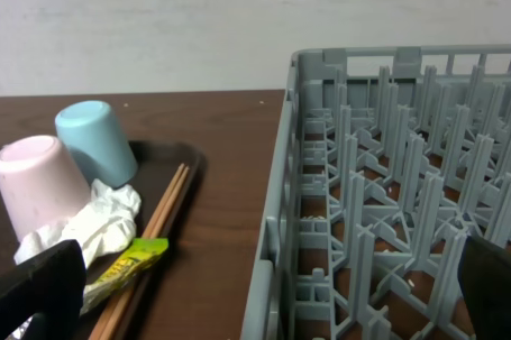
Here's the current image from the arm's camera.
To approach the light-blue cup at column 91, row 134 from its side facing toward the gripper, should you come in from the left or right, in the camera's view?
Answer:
right
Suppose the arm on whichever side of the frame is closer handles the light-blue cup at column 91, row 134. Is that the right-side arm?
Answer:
no
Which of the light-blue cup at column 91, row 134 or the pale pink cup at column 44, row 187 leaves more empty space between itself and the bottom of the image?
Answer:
the light-blue cup
